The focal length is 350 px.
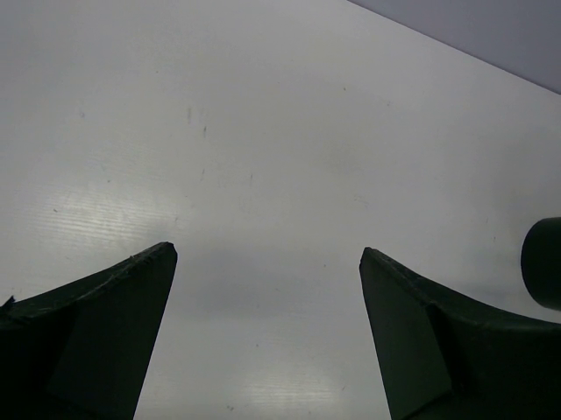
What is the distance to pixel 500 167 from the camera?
62.4 centimetres

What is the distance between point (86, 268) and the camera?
0.39 m

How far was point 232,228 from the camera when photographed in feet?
1.48

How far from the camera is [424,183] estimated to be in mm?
561

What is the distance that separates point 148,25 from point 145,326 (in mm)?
431

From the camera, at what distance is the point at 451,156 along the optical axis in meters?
0.58

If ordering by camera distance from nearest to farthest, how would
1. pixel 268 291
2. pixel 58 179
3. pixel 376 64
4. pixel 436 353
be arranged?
pixel 436 353 → pixel 58 179 → pixel 268 291 → pixel 376 64

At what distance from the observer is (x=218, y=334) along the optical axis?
0.43 meters

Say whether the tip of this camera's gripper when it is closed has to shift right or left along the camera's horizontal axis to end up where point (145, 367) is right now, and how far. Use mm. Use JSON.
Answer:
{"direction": "left", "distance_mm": 42}

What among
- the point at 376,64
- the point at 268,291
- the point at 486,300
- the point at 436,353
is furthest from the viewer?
the point at 486,300

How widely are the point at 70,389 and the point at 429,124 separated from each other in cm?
60.8

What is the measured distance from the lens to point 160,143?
1.396 feet

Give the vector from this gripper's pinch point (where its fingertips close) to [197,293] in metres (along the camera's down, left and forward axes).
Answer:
(0.084, 0.098, 0.281)

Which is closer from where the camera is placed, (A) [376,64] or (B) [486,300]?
(A) [376,64]

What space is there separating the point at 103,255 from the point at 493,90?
698mm

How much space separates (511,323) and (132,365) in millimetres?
106

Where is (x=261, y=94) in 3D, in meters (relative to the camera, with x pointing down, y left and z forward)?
(-0.164, 0.026, 0.474)

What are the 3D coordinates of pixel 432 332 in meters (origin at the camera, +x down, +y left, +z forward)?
(0.028, -0.035, 0.079)

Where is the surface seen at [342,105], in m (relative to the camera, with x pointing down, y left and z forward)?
(-0.163, -0.093, 0.517)

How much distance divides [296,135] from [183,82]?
165 millimetres

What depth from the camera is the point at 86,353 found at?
0.276 feet

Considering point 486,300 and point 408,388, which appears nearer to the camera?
point 408,388

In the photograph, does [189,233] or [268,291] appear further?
[268,291]

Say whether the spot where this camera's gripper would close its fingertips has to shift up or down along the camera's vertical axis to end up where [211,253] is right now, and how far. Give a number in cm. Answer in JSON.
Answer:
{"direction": "down", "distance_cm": 3.4}

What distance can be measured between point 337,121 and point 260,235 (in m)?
0.21

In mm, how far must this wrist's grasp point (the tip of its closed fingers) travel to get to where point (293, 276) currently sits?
333

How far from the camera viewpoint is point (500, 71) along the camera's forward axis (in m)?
0.64
